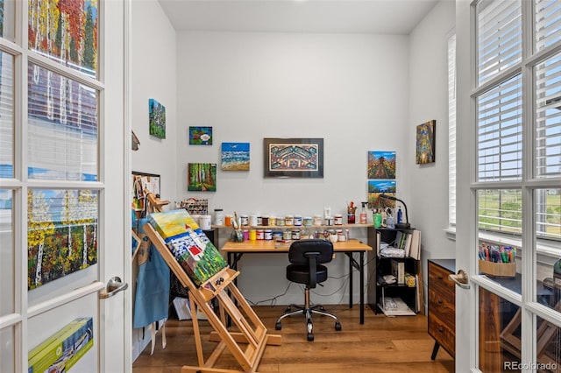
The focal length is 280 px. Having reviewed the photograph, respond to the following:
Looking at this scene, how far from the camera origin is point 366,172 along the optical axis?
3.37 m

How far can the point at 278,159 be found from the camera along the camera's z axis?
3.32 m

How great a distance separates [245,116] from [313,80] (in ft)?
3.00

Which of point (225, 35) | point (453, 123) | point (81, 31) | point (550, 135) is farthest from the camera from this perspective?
point (225, 35)

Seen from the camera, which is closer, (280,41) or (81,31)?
(81,31)

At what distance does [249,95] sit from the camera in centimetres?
334

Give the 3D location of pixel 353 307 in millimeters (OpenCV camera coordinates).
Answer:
(837, 1389, 3234)

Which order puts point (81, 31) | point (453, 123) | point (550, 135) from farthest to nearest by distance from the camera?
1. point (453, 123)
2. point (81, 31)
3. point (550, 135)

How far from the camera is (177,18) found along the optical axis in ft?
10.1

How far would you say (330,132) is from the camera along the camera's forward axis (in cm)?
337

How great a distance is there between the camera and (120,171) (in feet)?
3.67

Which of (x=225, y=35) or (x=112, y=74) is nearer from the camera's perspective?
(x=112, y=74)

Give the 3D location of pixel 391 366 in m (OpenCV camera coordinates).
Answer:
(0.83, 1.36, 2.13)

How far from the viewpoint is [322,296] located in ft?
10.9

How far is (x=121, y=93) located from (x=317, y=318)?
2743 millimetres

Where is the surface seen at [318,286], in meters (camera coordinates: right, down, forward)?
(0.45, 1.18, 3.33)

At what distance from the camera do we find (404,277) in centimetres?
303

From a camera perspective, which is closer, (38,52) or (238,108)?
(38,52)

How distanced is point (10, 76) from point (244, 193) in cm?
265

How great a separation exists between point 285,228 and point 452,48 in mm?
2470

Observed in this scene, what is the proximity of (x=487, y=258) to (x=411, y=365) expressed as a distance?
1.59 m

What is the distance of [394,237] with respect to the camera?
3.30 m

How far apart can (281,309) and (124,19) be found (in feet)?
9.73
